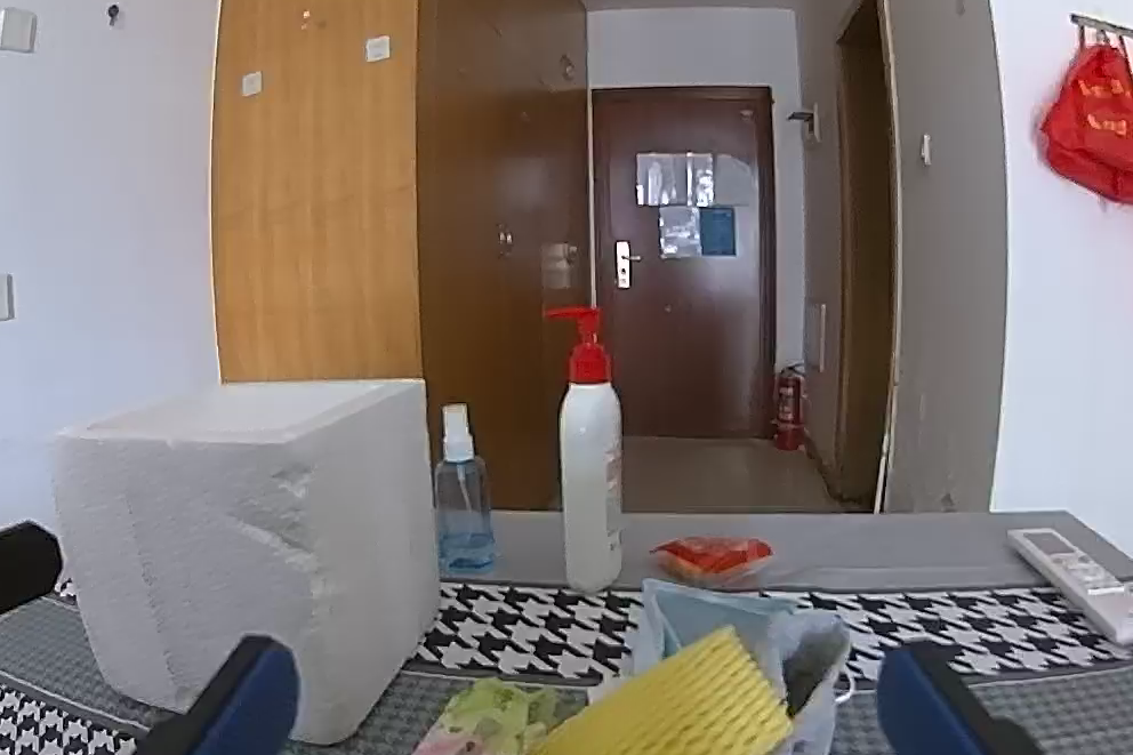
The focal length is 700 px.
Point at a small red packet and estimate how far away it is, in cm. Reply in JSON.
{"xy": [696, 559], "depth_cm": 50.4}
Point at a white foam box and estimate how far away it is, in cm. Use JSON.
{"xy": [271, 507], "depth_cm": 28.5}
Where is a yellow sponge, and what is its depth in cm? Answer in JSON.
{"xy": [696, 719], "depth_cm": 26.5}
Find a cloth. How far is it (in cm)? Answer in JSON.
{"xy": [1108, 136], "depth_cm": 98.1}
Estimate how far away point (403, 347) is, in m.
1.56
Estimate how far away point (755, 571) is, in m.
0.52
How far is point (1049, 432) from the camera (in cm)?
125.8
